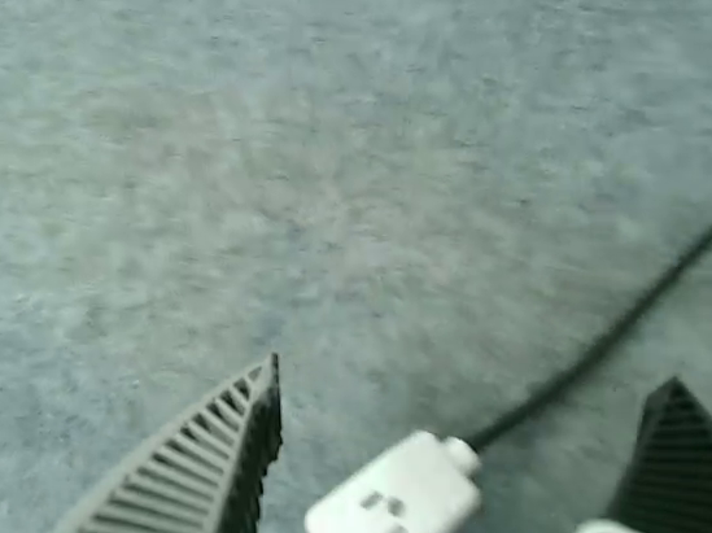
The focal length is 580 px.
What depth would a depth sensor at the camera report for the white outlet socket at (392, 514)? ~6.9in
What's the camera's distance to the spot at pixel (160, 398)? ~8.6in
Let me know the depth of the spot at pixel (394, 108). ~10.5in
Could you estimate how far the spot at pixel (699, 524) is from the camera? ~3.1in
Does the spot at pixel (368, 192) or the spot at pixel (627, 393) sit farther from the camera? the spot at pixel (368, 192)
